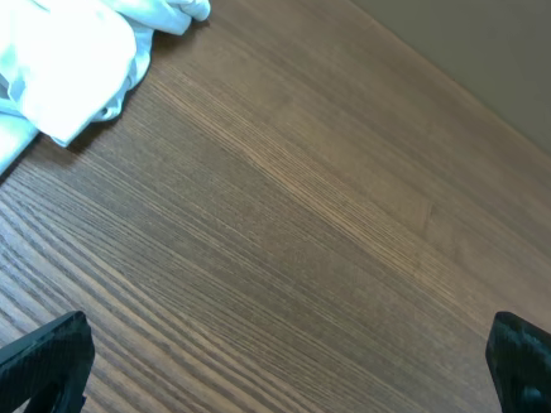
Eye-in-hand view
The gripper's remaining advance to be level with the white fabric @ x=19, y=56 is 15 cm.
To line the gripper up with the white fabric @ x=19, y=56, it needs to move 14 cm left.
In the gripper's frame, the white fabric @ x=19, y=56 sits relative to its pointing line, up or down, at 4 cm up.
